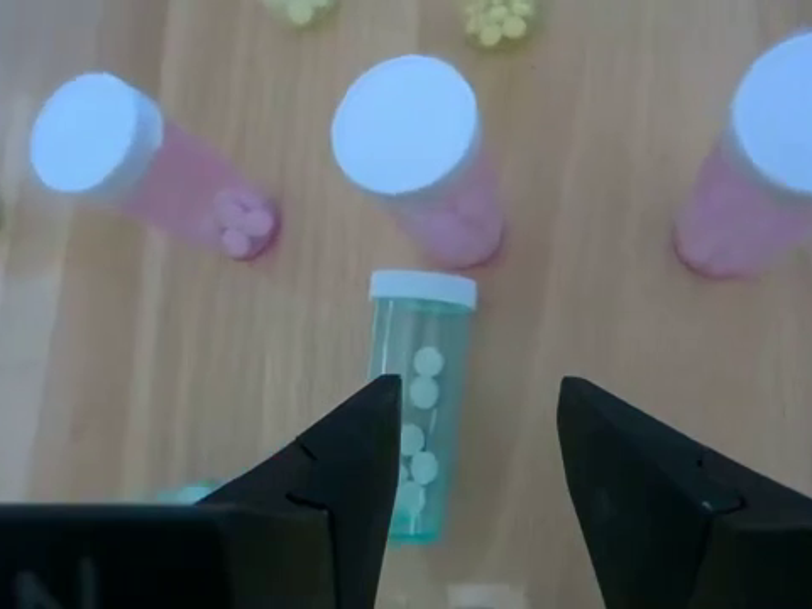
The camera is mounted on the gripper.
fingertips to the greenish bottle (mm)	25
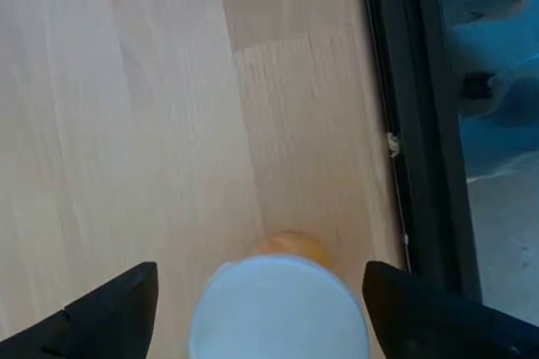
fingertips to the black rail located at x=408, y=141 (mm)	83
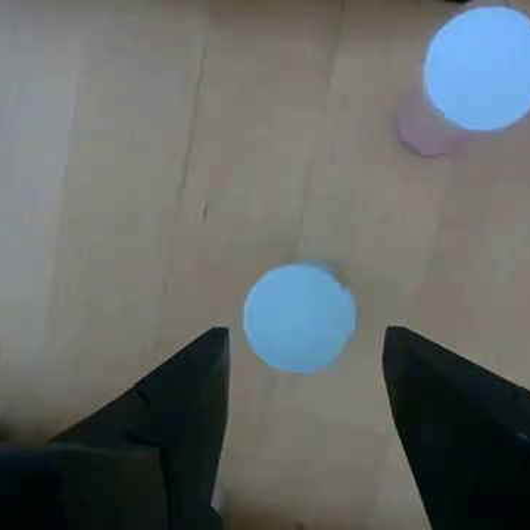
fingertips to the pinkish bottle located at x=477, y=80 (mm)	70
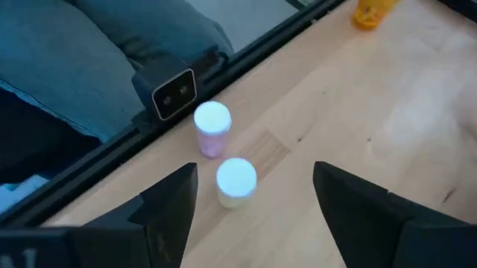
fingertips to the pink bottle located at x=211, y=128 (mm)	76
